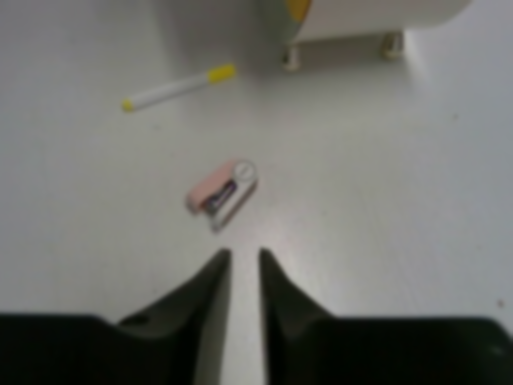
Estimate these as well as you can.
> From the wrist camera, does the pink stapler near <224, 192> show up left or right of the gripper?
Left.
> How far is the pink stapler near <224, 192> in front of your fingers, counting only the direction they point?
135 mm.
